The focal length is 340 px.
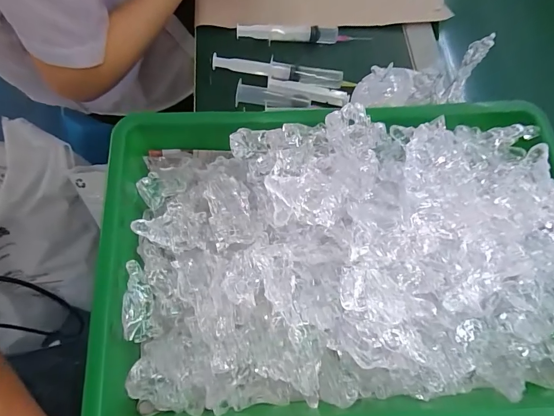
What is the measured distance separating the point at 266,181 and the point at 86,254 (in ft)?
2.25

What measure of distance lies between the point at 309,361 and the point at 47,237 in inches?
26.25

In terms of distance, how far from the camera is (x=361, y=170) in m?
0.28

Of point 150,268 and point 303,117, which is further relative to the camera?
point 303,117

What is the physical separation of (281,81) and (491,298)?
331 millimetres

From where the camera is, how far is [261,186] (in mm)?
311

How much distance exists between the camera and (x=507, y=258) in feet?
0.91

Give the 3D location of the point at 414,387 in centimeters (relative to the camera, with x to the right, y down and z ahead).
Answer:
(11.0, 14.4, 27.8)

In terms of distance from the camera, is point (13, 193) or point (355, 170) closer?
point (355, 170)

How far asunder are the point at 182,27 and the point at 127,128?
0.42 metres

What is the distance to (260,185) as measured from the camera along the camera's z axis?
310mm

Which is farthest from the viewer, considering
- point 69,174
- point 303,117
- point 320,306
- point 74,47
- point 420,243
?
point 69,174

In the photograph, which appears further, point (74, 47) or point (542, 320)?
point (74, 47)

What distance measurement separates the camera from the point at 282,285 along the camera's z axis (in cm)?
28.5

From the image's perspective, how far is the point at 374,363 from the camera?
253mm

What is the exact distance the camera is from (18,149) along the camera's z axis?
23.52 inches

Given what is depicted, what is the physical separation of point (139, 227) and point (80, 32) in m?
0.26

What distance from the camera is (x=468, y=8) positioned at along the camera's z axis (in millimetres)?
871

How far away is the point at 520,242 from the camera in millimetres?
272

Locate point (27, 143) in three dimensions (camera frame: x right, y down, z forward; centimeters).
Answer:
(-44.6, -11.5, 58.6)

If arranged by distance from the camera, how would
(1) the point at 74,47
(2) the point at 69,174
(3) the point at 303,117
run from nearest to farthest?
(3) the point at 303,117 → (1) the point at 74,47 → (2) the point at 69,174

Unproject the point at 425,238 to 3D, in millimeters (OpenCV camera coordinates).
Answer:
(109, 23, 257)

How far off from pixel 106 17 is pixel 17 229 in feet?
1.86
